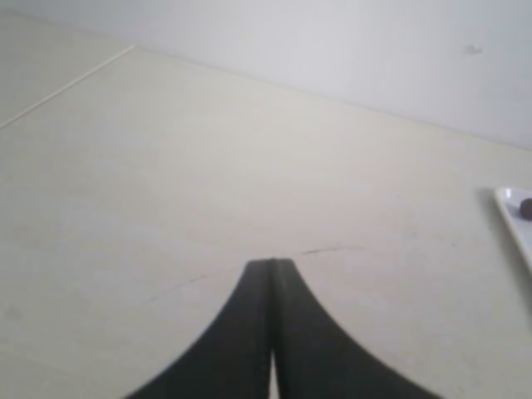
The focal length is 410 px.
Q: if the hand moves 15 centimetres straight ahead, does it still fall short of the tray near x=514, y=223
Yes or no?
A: Yes.
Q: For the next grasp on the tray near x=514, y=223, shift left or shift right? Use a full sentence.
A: Compared with the jaws, the tray near x=514, y=223 is off to the right.
